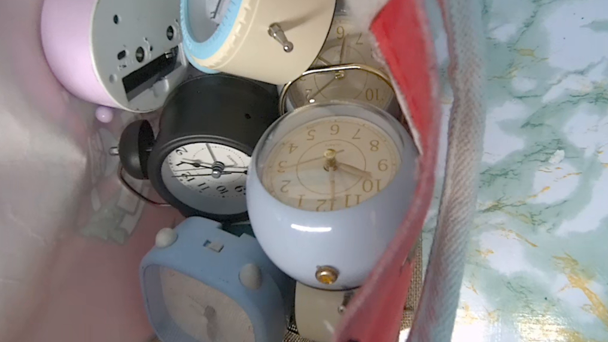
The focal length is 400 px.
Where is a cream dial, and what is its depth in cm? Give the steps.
Position in the image: (330, 165)
Opposite edges: (318, 118), (340, 209)
Span in pixels = sqrt((340 - 318)^2 + (209 - 118)^2) = 94 px
Real span ≈ 4.6 cm
Distance from the camera = focal length * real span / span in pixels = 400 * 4.6 / 94 = 19.6 cm
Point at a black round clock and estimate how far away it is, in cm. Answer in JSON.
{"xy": [219, 112], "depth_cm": 22.1}
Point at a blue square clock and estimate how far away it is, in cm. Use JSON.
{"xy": [215, 290], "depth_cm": 21.5}
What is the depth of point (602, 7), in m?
0.266
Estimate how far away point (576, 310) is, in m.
0.275
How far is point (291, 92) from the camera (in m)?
0.233
